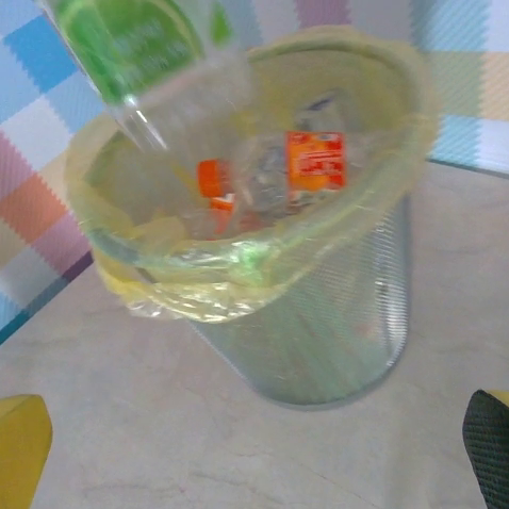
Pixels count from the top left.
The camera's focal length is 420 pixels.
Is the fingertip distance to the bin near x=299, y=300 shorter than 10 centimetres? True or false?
false

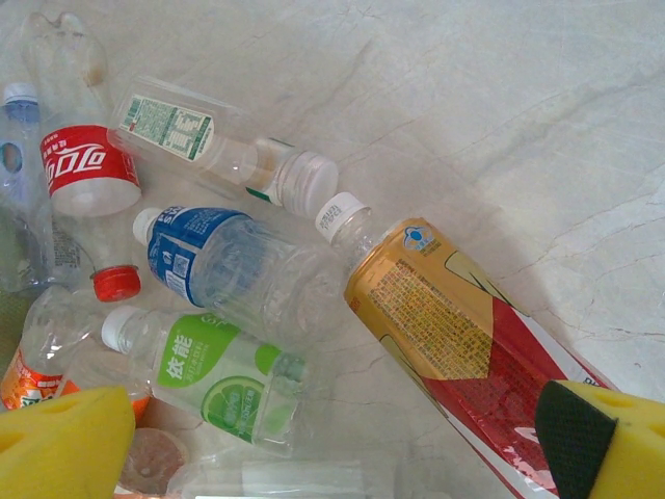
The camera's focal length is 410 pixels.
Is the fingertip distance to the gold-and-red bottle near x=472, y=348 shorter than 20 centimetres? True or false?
true

